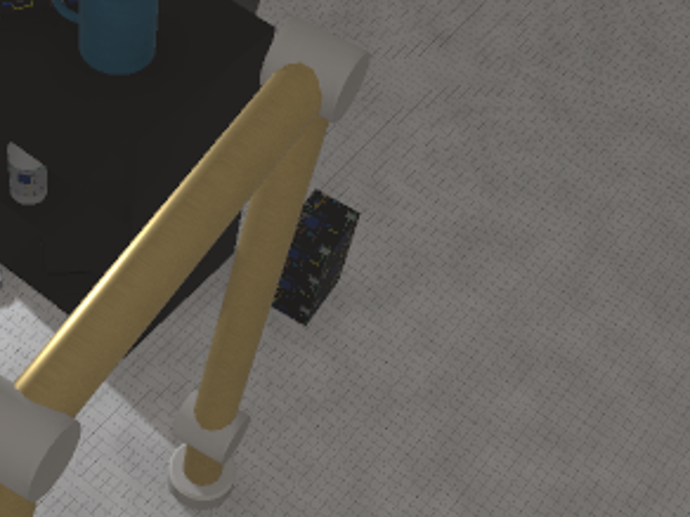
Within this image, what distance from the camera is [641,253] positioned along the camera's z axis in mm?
1829

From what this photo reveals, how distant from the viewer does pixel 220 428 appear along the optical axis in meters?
1.332

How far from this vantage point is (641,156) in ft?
6.383

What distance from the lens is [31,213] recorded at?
1496 millimetres

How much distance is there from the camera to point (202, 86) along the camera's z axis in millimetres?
1295

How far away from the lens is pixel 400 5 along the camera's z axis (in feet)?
6.748

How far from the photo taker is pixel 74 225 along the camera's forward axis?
149.7 cm
